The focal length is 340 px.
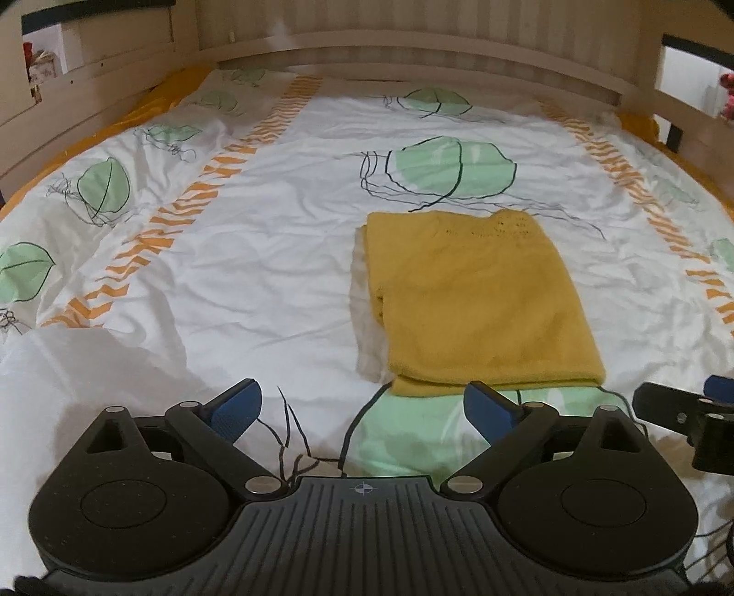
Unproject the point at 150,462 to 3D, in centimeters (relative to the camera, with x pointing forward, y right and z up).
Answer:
(6.0, -4.8, -3.5)

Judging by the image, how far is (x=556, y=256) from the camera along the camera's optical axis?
317 mm

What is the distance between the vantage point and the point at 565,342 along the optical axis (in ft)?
0.83

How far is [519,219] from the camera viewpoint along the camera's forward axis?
1.190 feet

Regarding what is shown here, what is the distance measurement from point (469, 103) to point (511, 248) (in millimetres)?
810

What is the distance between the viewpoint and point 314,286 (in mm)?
335

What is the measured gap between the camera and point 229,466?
66 mm

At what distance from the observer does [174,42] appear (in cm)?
85.6

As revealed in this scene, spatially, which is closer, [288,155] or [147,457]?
[147,457]

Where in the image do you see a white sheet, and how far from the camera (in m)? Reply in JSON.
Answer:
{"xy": [257, 257], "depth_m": 0.374}

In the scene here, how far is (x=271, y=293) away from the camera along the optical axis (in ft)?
1.08

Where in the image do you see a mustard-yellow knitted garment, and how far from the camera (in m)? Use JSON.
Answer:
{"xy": [476, 298], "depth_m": 0.290}

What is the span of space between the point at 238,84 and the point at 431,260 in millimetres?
1024

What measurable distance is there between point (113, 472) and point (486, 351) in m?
0.25

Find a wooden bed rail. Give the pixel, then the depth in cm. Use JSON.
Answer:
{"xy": [412, 60], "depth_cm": 105.2}

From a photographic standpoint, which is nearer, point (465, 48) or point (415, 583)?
point (415, 583)

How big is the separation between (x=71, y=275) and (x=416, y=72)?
1240 millimetres

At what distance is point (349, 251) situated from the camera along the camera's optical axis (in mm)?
376

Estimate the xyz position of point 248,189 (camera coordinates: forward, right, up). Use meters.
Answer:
(0.497, -0.180, 0.187)

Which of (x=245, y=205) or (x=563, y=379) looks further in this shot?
(x=245, y=205)
